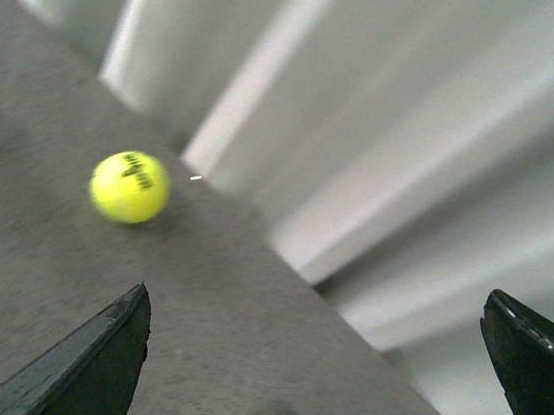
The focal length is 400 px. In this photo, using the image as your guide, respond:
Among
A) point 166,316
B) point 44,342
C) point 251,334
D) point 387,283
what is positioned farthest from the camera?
point 387,283

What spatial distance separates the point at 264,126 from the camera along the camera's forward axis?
1.367ft

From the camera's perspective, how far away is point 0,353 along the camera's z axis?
0.292 meters

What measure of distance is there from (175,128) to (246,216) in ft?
0.492

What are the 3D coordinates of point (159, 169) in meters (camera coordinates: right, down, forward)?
(-0.117, -0.038, 0.395)

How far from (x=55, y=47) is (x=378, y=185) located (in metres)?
0.424

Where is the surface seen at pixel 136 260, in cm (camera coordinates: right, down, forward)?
(-13.9, 5.3, 39.3)

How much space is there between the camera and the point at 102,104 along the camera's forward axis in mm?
478

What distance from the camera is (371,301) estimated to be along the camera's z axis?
48.2 centimetres

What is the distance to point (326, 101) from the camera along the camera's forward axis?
39.8 centimetres

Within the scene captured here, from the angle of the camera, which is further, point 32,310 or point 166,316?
point 166,316

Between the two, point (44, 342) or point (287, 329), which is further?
point (287, 329)

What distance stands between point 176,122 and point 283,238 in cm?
20.7

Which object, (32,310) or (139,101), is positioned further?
(139,101)

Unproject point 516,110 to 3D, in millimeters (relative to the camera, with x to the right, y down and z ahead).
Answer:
(176, -71, 289)

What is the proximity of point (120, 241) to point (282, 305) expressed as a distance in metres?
0.195

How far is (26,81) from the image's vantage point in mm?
436

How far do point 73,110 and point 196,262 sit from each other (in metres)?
0.224

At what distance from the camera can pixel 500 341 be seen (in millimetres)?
92

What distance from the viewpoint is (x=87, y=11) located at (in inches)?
18.80

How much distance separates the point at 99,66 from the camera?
20.08 inches

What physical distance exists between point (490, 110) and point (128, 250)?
1.130 feet

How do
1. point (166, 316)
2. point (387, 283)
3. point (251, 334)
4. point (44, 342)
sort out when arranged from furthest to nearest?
point (387, 283) → point (251, 334) → point (166, 316) → point (44, 342)
